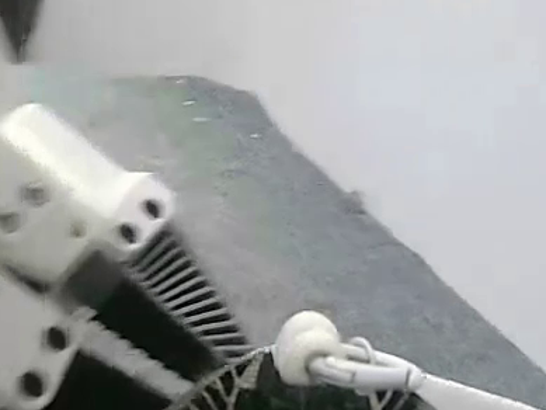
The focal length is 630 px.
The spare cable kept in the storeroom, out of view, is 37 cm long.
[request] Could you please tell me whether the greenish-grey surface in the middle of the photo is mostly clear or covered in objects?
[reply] Mostly clear
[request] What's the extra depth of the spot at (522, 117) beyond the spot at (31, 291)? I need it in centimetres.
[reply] 35.8 centimeters
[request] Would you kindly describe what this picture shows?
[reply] A blurry close view shows white gripper parts with a ribbed dark finger on the left, a rounded white object with a pale stem-like part and some dark netting at the bottom, and a greenish-grey surface against a pale background.
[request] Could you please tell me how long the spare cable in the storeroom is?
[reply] 37 cm
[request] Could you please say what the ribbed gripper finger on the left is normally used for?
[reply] Gripping and holding objects
